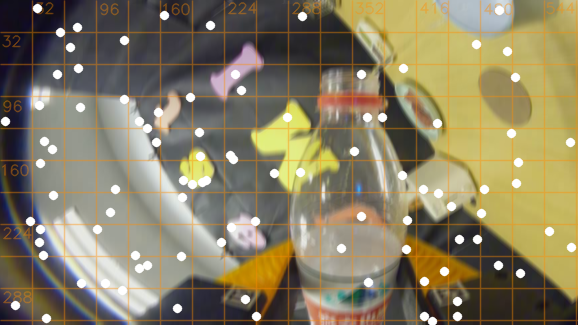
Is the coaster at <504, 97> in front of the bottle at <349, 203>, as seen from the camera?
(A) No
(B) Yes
(A)
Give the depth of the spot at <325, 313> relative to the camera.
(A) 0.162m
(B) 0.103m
(B)
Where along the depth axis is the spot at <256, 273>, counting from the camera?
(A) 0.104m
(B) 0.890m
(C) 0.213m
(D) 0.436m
(A)
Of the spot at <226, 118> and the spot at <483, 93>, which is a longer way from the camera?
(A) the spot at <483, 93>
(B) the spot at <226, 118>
(B)
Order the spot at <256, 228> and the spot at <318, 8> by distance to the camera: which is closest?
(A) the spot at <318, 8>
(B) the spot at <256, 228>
(A)
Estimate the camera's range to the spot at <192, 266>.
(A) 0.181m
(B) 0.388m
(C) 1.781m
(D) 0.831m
(C)
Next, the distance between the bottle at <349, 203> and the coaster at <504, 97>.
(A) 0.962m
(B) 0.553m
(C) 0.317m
(C)
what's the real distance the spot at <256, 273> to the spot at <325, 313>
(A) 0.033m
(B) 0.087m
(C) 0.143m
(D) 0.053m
(D)
